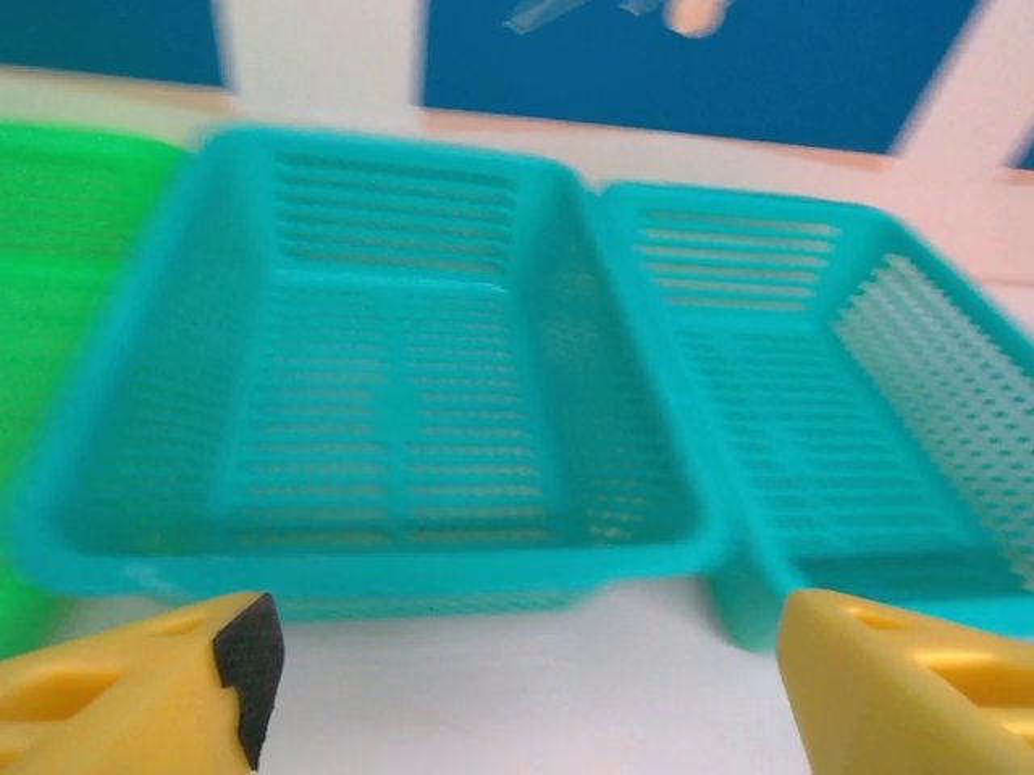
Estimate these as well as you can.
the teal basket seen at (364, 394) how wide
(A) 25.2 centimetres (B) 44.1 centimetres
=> A
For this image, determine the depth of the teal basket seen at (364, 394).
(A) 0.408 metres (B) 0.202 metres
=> A
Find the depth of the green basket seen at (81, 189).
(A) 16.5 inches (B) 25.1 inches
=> A
